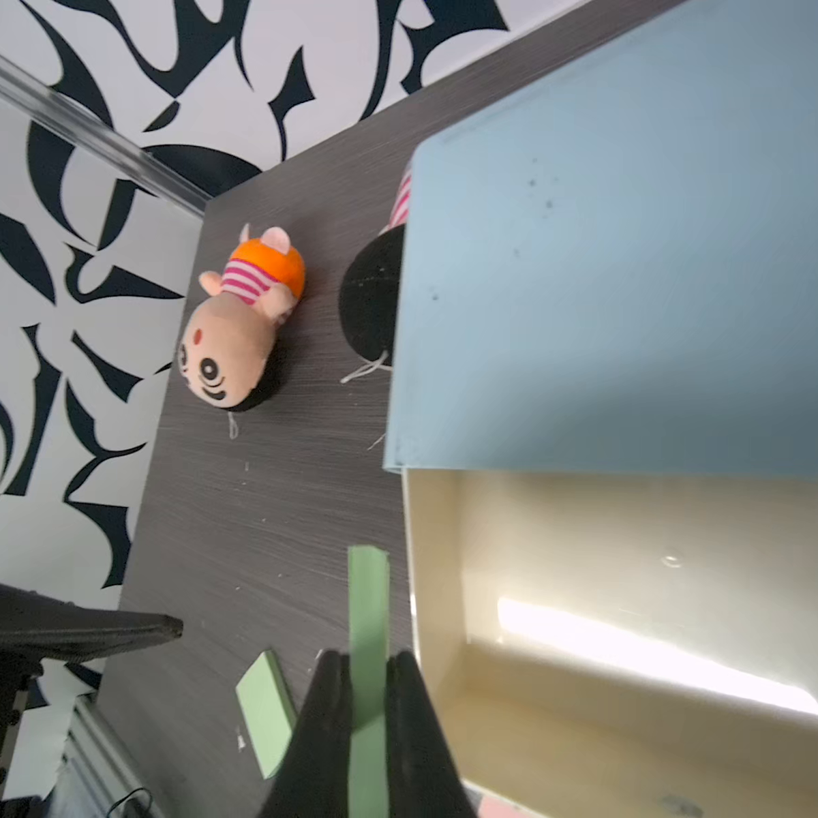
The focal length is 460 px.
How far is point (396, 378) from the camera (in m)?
0.180
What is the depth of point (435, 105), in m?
0.454
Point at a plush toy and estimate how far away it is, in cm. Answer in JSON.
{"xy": [225, 345], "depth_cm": 45.0}
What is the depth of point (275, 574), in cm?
45.4
